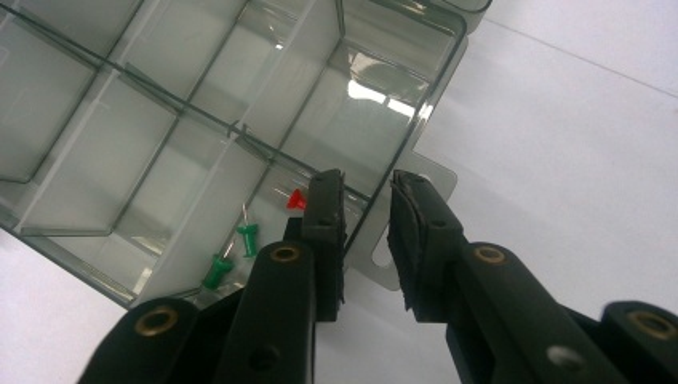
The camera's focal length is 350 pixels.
Between the point at (597, 103) and the red pushpin located at (296, 199), how far is it?
A) 219 mm
B) 129 mm
C) 371 mm
B
Please tell me the depth of the red pushpin located at (296, 199) as seen from the camera.
A) 74 mm
B) 139 mm
B
At what distance from the camera does the point at (597, 103) appear?
A) 211 mm
B) 95 mm
C) 63 mm
D) 141 mm
D
How far is the point at (64, 184) from me, looking through this camera?
A) 37 mm
B) 67 mm
C) 120 mm
C
What's farther from the viewpoint: the point at (114, 256) or the point at (165, 263)?
A) the point at (114, 256)
B) the point at (165, 263)
A
Between the point at (114, 256) and the point at (21, 76), what's the distance?
A) 80 mm
B) 333 mm
C) 163 mm
D) 39 mm
A
I need to know if the point at (386, 352) is closer than 300 mm to the camera.
A) No
B) Yes
B
Estimate the real-world distance between the point at (165, 263) and the point at (386, 352).
A) 401 mm
B) 88 mm
C) 41 mm
D) 188 mm
B
